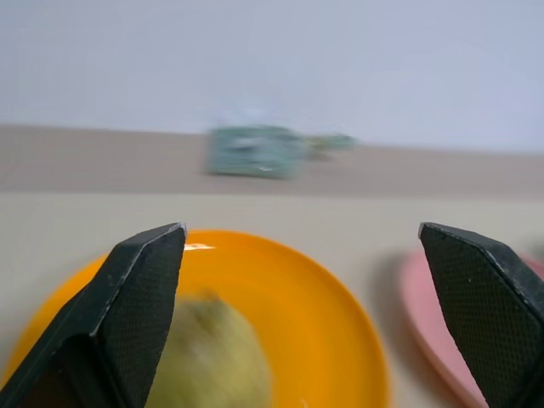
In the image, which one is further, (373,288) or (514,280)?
(373,288)

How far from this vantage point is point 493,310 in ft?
0.220

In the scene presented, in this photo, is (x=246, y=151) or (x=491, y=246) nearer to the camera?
(x=491, y=246)

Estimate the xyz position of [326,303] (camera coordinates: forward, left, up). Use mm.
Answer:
(235, -38, -68)

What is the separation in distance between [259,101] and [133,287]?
1.552 ft

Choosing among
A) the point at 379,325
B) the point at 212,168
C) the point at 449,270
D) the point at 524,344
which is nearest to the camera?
the point at 524,344

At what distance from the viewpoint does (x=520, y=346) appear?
0.200 feet

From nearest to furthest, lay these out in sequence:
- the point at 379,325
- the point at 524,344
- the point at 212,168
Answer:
1. the point at 524,344
2. the point at 379,325
3. the point at 212,168

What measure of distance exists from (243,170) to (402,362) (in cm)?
27.0

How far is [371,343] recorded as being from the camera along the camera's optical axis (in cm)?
20.4

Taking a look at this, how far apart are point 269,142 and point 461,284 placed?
39.6 cm

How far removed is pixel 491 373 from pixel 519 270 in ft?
0.074

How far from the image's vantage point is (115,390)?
0.061m

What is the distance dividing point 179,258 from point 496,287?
7.6 centimetres

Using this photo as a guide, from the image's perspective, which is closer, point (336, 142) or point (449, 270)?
point (449, 270)

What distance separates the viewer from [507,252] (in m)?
0.071

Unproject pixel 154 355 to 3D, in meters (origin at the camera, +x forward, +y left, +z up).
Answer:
(0.076, 0.027, -0.034)

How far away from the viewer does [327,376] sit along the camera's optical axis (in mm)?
192

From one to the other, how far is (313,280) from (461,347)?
0.569ft

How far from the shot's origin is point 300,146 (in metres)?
0.454

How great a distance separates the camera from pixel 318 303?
0.237 metres

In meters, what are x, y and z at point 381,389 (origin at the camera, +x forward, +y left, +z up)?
(0.180, -0.058, -0.099)

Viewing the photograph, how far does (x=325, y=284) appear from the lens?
0.245 m
